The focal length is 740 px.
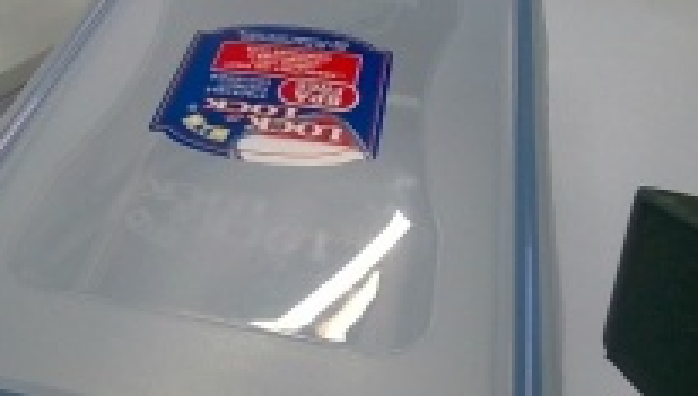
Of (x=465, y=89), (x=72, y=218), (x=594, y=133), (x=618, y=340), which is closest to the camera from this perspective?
(x=618, y=340)

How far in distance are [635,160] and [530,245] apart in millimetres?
146

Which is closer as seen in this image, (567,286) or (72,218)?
(72,218)

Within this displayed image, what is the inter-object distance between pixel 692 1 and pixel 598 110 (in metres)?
0.104

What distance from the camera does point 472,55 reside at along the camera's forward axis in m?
0.196

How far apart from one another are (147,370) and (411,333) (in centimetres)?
4.8

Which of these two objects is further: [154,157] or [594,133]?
[594,133]

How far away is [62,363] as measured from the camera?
124mm

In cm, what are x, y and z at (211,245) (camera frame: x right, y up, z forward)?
(-2.8, -1.0, 14.6)

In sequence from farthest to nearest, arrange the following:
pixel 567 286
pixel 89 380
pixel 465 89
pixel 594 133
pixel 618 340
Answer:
pixel 594 133 → pixel 567 286 → pixel 465 89 → pixel 89 380 → pixel 618 340

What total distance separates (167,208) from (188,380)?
4.3 centimetres

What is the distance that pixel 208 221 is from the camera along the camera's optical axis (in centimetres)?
15.1

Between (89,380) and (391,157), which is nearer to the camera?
(89,380)

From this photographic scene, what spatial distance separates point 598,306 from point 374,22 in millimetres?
107

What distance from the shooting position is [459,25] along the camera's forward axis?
0.676 ft

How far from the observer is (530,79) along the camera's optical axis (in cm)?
19.2

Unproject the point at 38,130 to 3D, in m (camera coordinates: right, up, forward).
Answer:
(-0.074, 0.016, 0.168)

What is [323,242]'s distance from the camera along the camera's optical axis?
14.9cm

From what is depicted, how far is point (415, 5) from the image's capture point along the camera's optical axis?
212 millimetres

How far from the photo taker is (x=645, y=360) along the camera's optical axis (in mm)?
96

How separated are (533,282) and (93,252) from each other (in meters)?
0.086

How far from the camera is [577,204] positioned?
0.857 ft

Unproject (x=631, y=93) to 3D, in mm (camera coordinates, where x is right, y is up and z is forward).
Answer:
(109, 41, 311)
